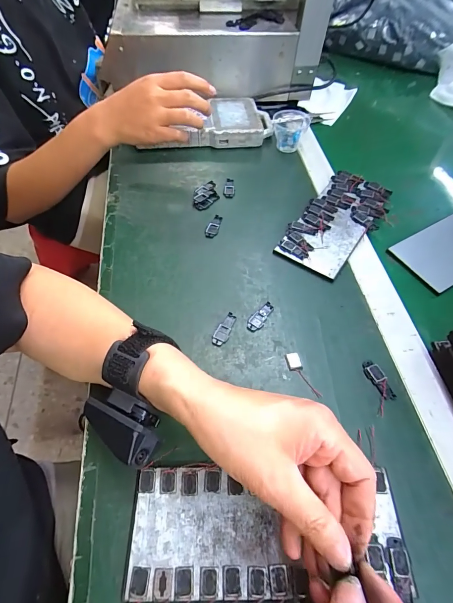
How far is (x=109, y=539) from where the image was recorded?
0.788 feet

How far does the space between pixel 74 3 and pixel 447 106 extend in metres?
0.745

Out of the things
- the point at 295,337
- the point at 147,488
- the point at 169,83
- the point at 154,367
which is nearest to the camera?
the point at 154,367

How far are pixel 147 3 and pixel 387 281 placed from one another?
56.9cm

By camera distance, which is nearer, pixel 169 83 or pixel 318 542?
pixel 318 542

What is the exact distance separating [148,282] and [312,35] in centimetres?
46.8

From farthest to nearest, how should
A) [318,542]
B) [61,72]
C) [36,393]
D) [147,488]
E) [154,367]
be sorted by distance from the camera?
[36,393], [61,72], [147,488], [154,367], [318,542]

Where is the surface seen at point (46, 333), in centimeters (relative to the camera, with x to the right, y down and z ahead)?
(-14.9, 2.7, 26.4)

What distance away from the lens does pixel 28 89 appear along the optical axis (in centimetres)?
53.3

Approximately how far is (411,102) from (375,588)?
0.905m

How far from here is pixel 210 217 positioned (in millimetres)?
429

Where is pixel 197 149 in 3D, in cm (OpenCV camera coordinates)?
(-4.7, -24.5, 51.3)

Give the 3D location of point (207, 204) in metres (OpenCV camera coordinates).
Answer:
(-0.027, -0.136, 0.444)

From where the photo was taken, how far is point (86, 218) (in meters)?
0.693

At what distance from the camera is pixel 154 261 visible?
0.386m

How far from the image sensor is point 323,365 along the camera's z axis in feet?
1.062

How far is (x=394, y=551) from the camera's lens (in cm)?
23.3

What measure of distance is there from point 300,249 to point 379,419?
205 millimetres

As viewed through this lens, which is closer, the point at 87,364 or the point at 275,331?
the point at 87,364

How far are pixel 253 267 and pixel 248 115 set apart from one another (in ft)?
0.982

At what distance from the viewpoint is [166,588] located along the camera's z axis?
219mm

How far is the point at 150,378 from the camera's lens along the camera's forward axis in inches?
8.75

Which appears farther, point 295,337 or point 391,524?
point 295,337
